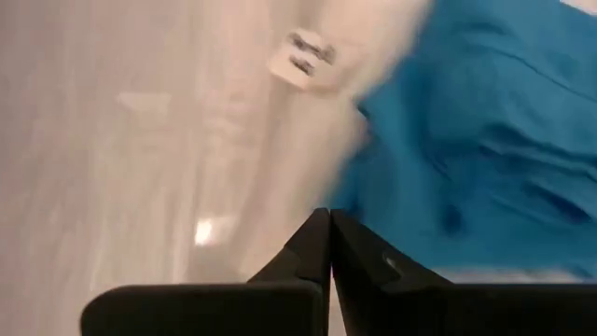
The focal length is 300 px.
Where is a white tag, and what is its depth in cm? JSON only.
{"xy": [313, 60], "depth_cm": 22.7}
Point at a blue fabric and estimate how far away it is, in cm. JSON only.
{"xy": [469, 185], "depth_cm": 19.7}
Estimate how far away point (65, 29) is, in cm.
20.9
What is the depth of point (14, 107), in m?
0.19
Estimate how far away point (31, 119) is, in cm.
19.3
